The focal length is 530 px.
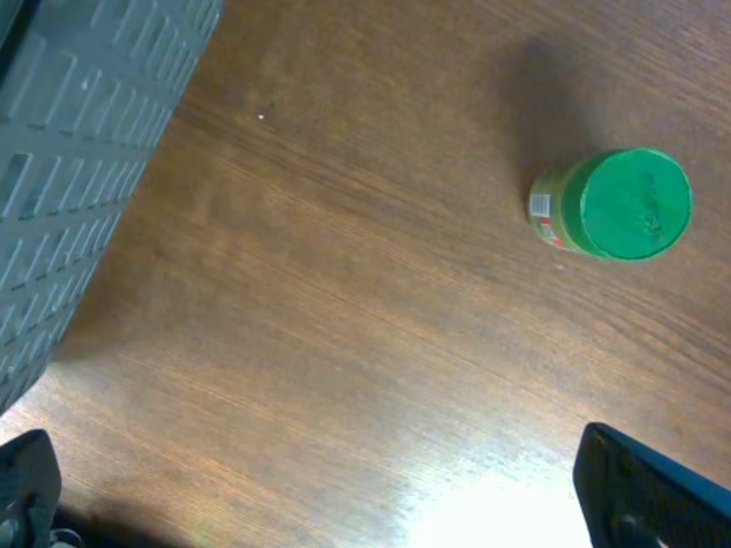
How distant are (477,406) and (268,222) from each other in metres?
0.213

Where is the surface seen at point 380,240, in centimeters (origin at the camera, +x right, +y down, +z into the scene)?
(1.0, -2.5, 39.4)

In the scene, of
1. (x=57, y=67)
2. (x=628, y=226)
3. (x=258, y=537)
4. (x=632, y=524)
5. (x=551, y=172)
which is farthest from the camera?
(x=258, y=537)

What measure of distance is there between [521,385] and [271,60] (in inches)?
12.04

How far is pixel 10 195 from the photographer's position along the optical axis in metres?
0.177

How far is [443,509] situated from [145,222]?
1.057 ft

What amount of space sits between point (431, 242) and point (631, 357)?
17.7 cm

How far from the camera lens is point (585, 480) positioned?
3.77 inches

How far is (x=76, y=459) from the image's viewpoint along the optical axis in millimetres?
401

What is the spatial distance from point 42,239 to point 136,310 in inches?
6.43

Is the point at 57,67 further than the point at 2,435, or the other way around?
the point at 2,435

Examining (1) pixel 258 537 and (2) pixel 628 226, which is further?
(1) pixel 258 537

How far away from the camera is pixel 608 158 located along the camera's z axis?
1.028 ft

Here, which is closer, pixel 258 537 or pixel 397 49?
pixel 397 49

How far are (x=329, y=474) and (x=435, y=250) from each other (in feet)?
0.635

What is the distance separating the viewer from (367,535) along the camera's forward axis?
424 mm

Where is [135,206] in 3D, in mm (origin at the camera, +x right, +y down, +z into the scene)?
(-172, -50, 379)

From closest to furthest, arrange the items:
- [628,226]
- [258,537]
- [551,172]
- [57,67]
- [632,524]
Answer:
1. [632,524]
2. [57,67]
3. [628,226]
4. [551,172]
5. [258,537]

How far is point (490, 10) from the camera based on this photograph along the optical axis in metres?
0.380

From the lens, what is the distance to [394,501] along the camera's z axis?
42.1 cm

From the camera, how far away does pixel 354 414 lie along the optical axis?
1.344ft

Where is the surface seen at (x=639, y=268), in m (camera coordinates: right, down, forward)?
(0.203, -0.004, 0.408)

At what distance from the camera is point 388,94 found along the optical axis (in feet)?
1.254
